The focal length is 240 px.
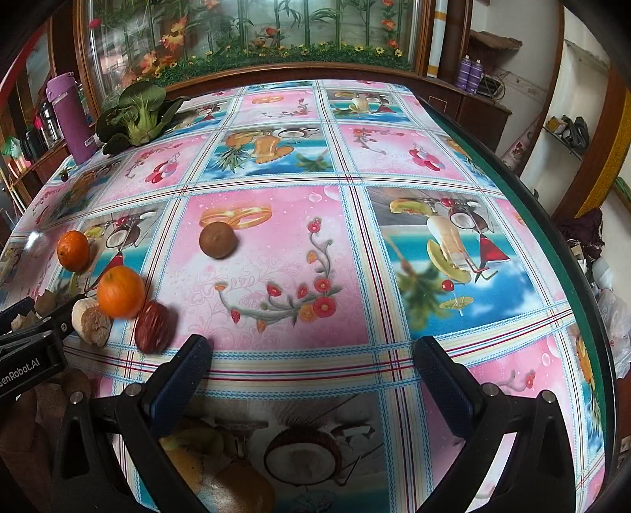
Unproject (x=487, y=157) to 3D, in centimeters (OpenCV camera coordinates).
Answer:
(24.2, -15.2, 24.6)

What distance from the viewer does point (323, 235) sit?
0.156 m

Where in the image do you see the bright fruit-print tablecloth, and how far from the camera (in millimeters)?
(275, 276), 137 millimeters

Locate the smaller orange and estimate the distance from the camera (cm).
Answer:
(120, 291), 10.2 cm

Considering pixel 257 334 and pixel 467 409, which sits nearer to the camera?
pixel 467 409

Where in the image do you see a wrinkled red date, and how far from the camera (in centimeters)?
(153, 326), 10.4 centimeters

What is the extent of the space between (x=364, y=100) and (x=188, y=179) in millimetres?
312

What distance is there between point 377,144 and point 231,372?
0.257 m

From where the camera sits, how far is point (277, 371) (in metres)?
0.106

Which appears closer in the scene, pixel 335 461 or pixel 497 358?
pixel 335 461

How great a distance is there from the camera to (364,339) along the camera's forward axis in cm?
11.5

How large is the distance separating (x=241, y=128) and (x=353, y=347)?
295mm

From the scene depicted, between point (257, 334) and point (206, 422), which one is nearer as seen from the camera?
point (206, 422)

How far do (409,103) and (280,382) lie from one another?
0.456 meters

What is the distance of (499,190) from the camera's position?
0.676ft

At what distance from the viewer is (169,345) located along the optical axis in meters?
0.110

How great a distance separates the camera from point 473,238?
15.8 centimetres

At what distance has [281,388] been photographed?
10.1 centimetres

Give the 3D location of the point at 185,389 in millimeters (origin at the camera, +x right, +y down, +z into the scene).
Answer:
(-50, 49, 78)

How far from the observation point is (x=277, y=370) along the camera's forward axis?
106 mm
